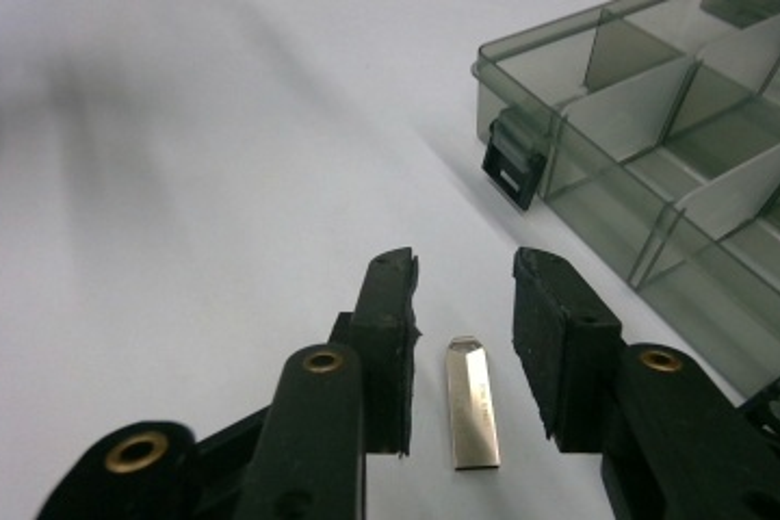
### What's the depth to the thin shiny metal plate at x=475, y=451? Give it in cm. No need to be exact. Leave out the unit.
13

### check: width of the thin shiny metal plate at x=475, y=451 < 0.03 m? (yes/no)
yes

